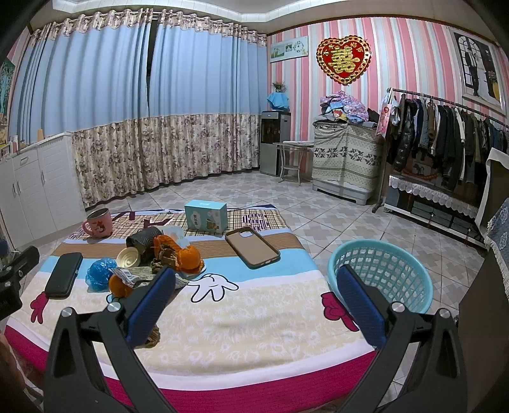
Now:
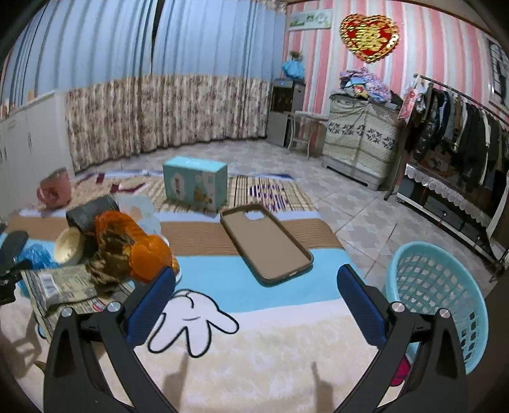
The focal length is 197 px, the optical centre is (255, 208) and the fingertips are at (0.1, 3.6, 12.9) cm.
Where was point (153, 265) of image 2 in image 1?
[193, 260]
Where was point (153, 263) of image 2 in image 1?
[192, 259]
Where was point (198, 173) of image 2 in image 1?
[209, 210]
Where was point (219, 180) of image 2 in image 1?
[222, 214]
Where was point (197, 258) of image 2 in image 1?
[213, 258]
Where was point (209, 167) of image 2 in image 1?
[216, 206]
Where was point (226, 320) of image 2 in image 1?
[232, 285]
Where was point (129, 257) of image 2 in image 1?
[178, 257]
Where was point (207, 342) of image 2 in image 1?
[222, 294]
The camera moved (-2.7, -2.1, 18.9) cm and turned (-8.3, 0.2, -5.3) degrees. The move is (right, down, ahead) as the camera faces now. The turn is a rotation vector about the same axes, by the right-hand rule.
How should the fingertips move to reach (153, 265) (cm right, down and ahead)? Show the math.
In image 1: (193, 260)
Lens distortion: too large to triangulate
Depth: about 16.8 cm
Right of the camera: about -9.9 cm
Down from the camera: about 5.6 cm
Offset = (right, down, depth) - fingertips = (-9.9, 5.6, 16.8) - (0.1, 3.6, 12.9) = (-10.0, 2.0, 3.9) cm
Between the fingers? no
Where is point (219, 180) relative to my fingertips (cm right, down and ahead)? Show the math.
In image 1: (222, 214)
Lens distortion: small
Without the rotation = (222, 214) rotated by (8.3, -0.2, 5.3) degrees = (222, 182)
Disparity in x = 222 - 219 = 3 px, too small to triangulate
Depth: about 30.6 cm
Right of the camera = (x - centre x) * depth / focal length = (219 - 255) * 30.6 / 197 = -5.6 cm
Down from the camera = (y - centre y) * depth / focal length = (180 - 208) * 30.6 / 197 = -4.3 cm
Offset = (right, down, depth) - fingertips = (-5.6, -4.3, 30.6) - (0.1, 3.6, 12.9) = (-5.7, -7.9, 17.7) cm
Between the fingers? no
